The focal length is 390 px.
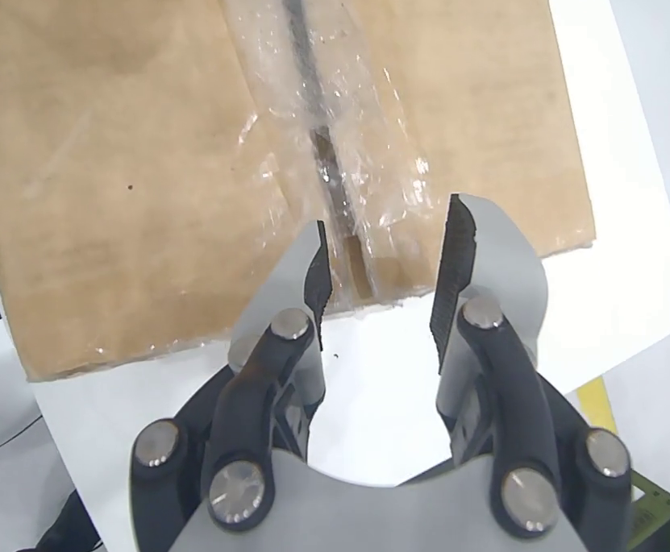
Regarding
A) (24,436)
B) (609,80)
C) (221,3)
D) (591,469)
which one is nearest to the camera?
(591,469)

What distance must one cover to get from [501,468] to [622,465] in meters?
0.024

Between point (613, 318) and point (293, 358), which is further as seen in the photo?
point (613, 318)

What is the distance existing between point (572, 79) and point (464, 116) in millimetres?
273

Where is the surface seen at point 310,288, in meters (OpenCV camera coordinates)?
(-0.007, 0.004, 0.102)

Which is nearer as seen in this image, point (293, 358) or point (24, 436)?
point (293, 358)

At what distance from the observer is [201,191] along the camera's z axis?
148mm

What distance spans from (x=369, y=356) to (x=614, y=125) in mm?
336

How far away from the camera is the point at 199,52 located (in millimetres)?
143

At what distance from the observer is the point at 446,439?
1.149ft

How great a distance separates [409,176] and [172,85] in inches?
3.77

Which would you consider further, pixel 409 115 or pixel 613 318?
pixel 613 318

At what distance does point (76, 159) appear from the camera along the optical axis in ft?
0.473

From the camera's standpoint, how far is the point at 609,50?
329mm

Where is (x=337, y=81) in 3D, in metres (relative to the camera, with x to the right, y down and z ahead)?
(-0.001, -0.076, 0.147)

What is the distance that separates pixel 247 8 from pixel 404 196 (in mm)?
95

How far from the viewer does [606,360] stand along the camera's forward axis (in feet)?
1.205

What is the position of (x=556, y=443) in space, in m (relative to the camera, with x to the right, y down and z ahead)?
(0.040, 0.032, 0.068)

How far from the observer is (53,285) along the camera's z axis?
148mm

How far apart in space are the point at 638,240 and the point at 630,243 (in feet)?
0.035

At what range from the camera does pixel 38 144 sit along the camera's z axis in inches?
5.60

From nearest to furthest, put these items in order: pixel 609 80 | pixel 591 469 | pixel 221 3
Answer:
1. pixel 591 469
2. pixel 221 3
3. pixel 609 80

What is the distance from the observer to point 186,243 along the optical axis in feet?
0.492
